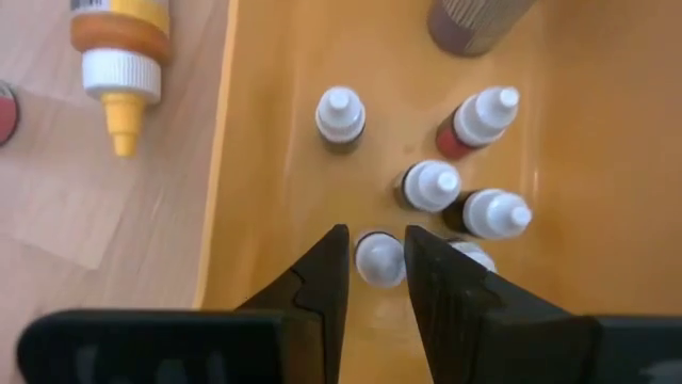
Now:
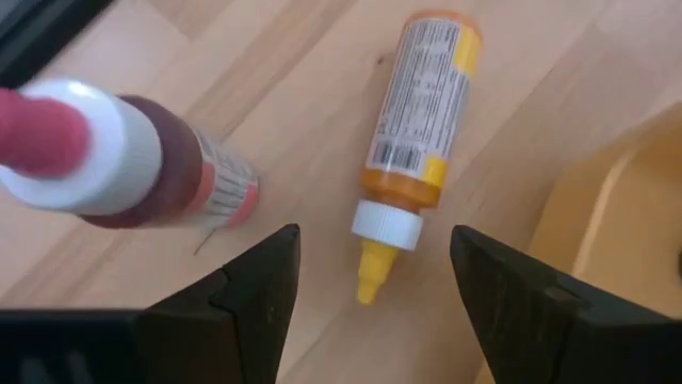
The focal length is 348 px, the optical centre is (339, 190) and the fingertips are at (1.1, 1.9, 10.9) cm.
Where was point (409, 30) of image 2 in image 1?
out of view
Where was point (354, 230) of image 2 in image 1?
[88, 82]
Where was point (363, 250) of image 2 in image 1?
[106, 101]
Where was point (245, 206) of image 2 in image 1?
out of view
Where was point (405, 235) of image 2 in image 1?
[145, 78]
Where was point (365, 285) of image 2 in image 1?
[119, 138]
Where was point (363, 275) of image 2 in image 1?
[114, 127]
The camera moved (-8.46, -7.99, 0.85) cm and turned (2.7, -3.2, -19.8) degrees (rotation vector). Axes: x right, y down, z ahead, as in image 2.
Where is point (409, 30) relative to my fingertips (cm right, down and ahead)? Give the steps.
Same point in image 1: out of view, so can't triangulate
Depth ≈ 14.5 cm
Right of the camera = (x - centre x) * depth / focal length = (409 - 339) * 14.5 / 348 = 2.9 cm
Down from the camera = (y - centre y) * depth / focal length = (30 - 190) * 14.5 / 348 = -6.7 cm
Offset = (right, down, depth) - fingertips = (2.9, -6.7, 14.5) - (1.1, 1.9, 10.9) = (1.8, -8.6, 3.6) cm
Between the fingers? no
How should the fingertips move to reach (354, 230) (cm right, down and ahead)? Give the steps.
Same point in image 1: (88, 82)
Lens distortion: small
With the camera's turn undone = (88, 82) rotated by (-2.7, 3.2, 19.8) degrees = (166, 32)
Disparity in y = 32 - 230 = -198 px
Pixels from centre = 32 - 190 = -158 px
Depth = (focal length * move down - pixels from centre * move ahead) / disparity = (348 * (-7.99) - (-158) * 0.85) / (-198) = (-2780.52 - (-134.3)) / (-198) = -2646.22 / (-198) = 13.4 cm
Right of the camera = (x - centre x) * depth / focal length = (354 - 339) * 13.4 / 348 = 0.6 cm
Down from the camera = (y - centre y) * depth / focal length = (230 - 190) * 13.4 / 348 = 1.5 cm
Offset = (right, down, depth) - fingertips = (0.6, 1.5, 13.4) - (1.1, 1.9, 10.9) = (-0.5, -0.4, 2.5) cm
Between the fingers? no
